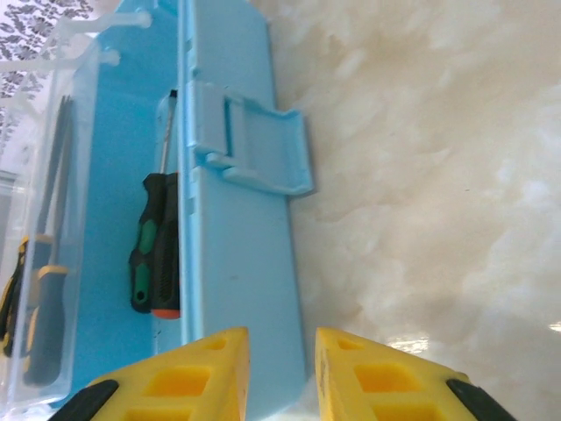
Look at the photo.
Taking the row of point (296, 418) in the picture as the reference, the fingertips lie above it.
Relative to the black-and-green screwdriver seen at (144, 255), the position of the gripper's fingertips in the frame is lower.
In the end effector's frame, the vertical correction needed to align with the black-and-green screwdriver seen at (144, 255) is 5.1 cm down.
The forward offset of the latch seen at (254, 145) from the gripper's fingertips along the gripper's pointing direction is 10.1 cm.
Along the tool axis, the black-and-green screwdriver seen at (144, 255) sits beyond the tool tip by 12.4 cm.
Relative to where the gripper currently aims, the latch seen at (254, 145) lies 1.3 cm left and 2.9 cm up.
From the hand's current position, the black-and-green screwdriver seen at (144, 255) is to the left.
